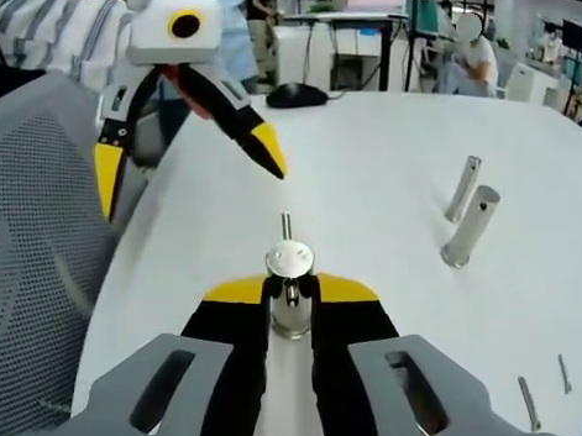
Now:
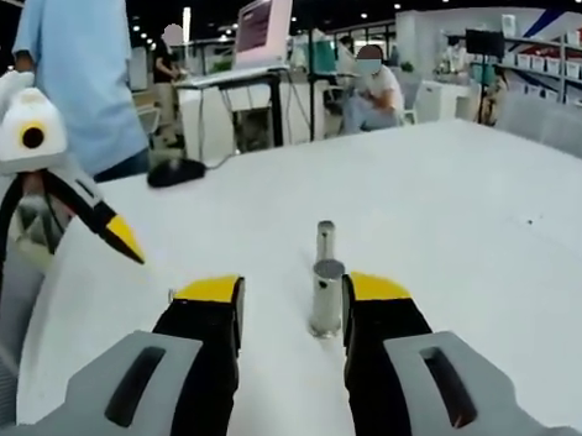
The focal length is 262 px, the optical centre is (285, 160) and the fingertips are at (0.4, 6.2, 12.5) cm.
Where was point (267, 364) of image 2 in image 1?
[400, 283]
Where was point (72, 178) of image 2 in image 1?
[217, 78]
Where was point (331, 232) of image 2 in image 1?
[478, 168]
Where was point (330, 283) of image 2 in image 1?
[489, 205]
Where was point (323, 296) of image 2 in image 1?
[476, 219]
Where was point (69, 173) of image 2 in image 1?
[215, 72]
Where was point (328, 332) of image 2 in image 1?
[456, 263]
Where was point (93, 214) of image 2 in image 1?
[236, 117]
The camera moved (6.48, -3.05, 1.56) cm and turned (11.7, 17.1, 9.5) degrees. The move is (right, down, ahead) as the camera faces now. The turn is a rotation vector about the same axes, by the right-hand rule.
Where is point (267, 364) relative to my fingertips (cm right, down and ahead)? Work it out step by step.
Match in image 1: (400, 283)
Lens distortion: too large to triangulate
Depth by eye ≈ 13.5 cm
Right of the camera ≈ -1.2 cm
Down from the camera ≈ 13.7 cm
Offset = (right, down, depth) − fingertips = (-1.2, 13.7, 13.5) − (0.4, 6.2, 12.5) = (-1.6, 7.5, 1.0) cm
Between the fingers? no
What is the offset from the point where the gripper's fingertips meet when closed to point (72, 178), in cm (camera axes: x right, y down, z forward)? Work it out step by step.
Match in image 1: (217, 78)
Lens distortion: too large to triangulate
Depth by eye ≈ 18.3 cm
Right of the camera ≈ -19.8 cm
Down from the camera ≈ 1.7 cm
Offset = (right, down, depth) − fingertips = (-19.8, 1.7, 18.3) − (0.4, 6.2, 12.5) = (-20.2, -4.5, 5.8) cm
Between the fingers? no
